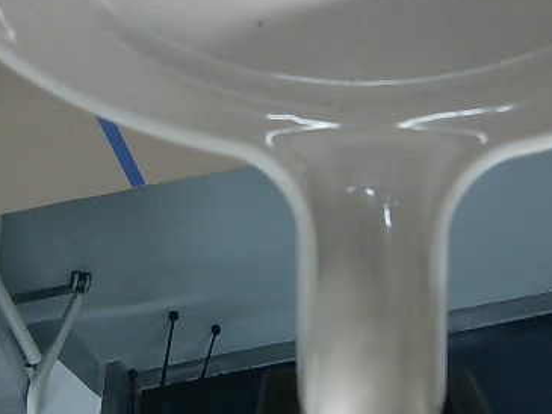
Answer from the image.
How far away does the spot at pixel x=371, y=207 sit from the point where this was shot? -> 5.7 in
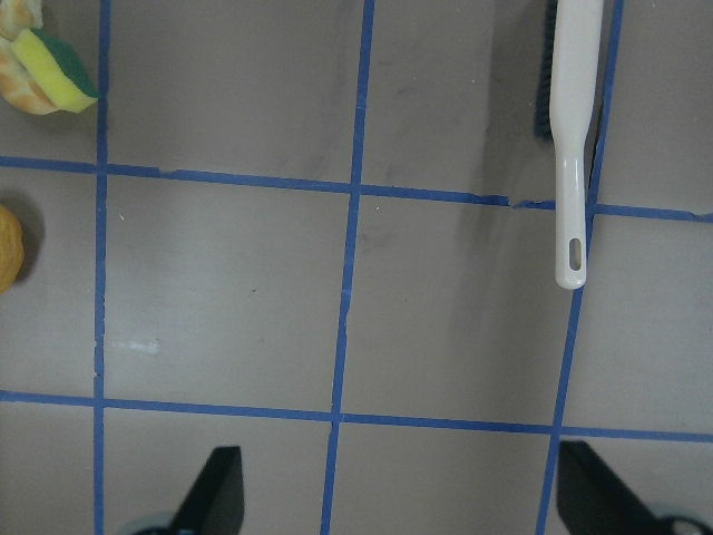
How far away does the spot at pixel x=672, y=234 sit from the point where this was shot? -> 20.6 in
